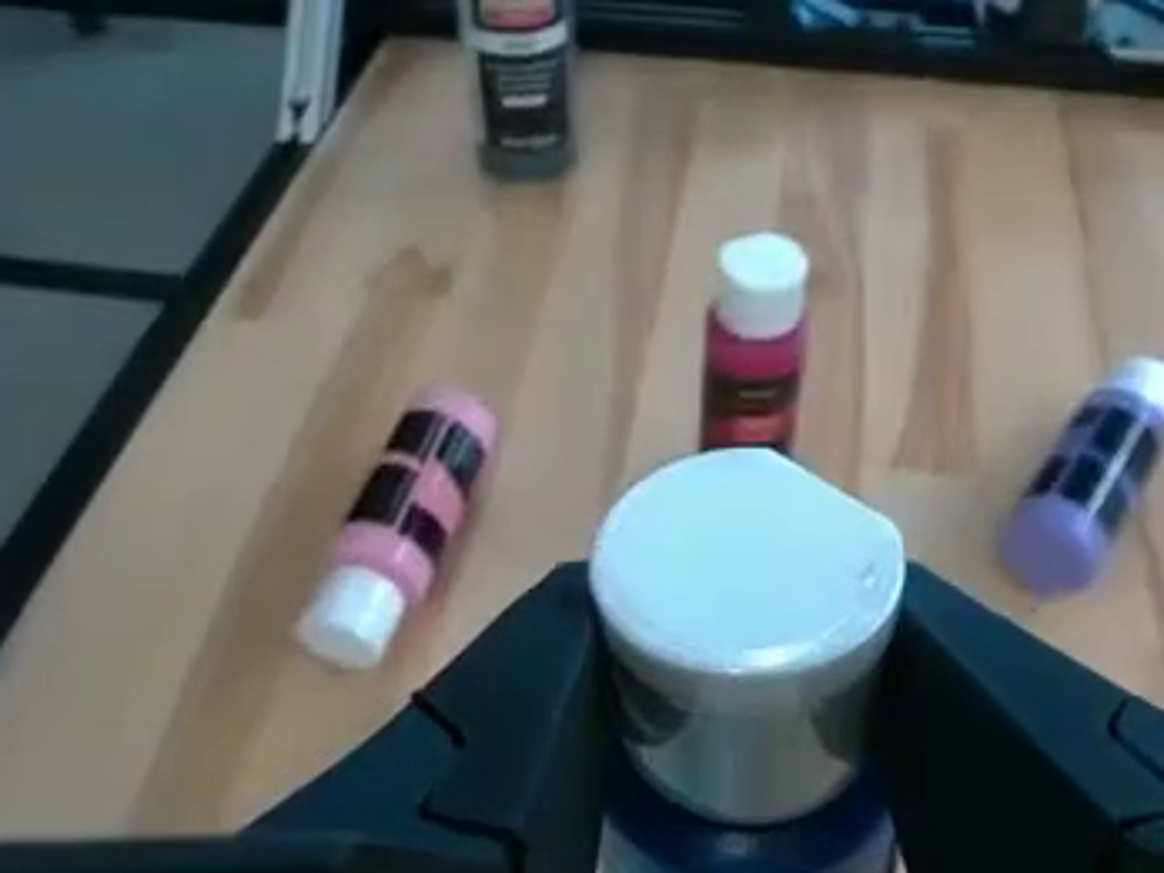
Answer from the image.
**Which way in the image should the pink bottle at (x=406, y=513) be dragged so it ends up nearer the red bottle at (x=754, y=322), right or left?**
right

**If this scene were split into depth-ordered layers for compositing, would the layer for the blue paint bottle at (x=747, y=563) sit above the layer for the purple bottle at (x=1088, y=479)?**
yes

**Suppose the pink bottle at (x=406, y=513) were placed in the blue paint bottle at (x=747, y=563)'s spot. Would it appear larger in the camera image than it does now?**
yes

**If y grows downward from the top of the photo, does the red bottle at (x=754, y=322) have a smaller y than the pink bottle at (x=406, y=513)?**
yes

**Tracing a straight line with your finger from the purple bottle at (x=1088, y=479) toward the pink bottle at (x=406, y=513), do you move left or right?**
left

**If your eyes travel up the frame, which of the red bottle at (x=754, y=322) or the pink bottle at (x=406, y=513) is the final one they meet?**
the red bottle

